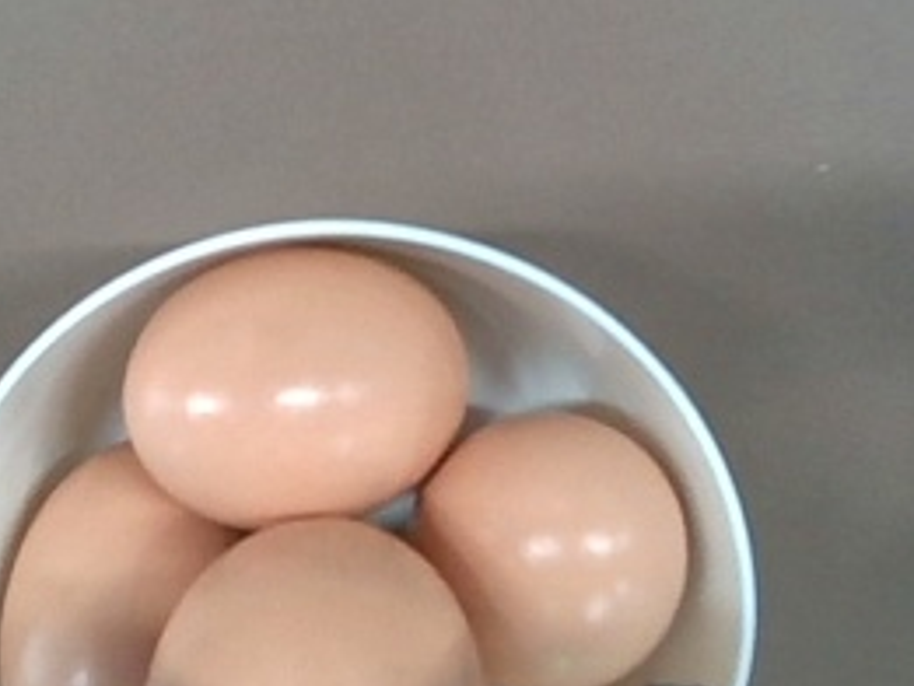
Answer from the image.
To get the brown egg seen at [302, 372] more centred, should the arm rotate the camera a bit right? No.
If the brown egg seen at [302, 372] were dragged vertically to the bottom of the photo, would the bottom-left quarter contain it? Yes.
